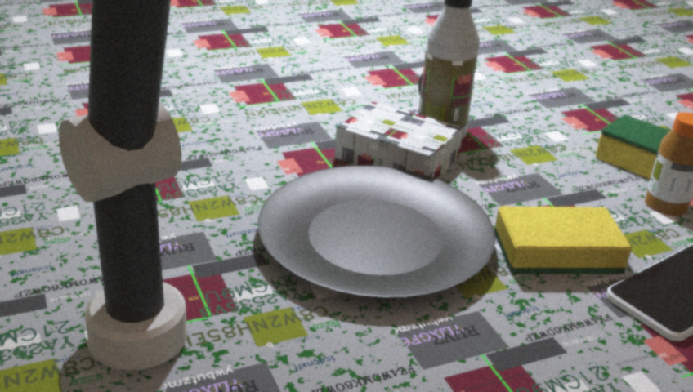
Please compare the plate at pixel column 376, row 231 and the bottle at pixel column 450, row 65 and say which is nearer to the camera. the plate
Which is at less depth: the sponge at pixel column 561, row 240 or the box at pixel column 398, row 140? the sponge
How far from the camera would you say point column 650, row 74 is, in m? No need to be exact. about 1.15 m
quick q: point column 548, row 267 farther from cam than point column 104, row 241? Yes or no? yes
